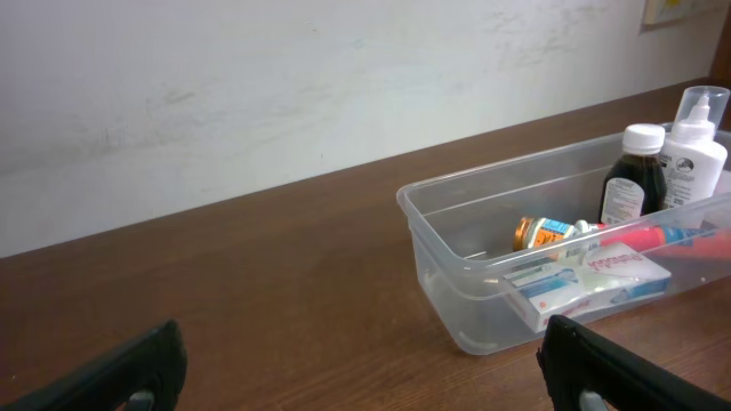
Query: How far forward must the end effector still travel before its fingertips draw even with the white bottle at (x=691, y=154)? No need to be exact.
Result: about 25 cm
Query: how much to nudge the hand left or right for the white bottle at (x=691, y=154)
No need to be exact.
Result: right 29 cm
Query: Tell me how much farther the gripper must advance to line up with the white cap at (x=643, y=140). No need to be exact.
Result: about 26 cm
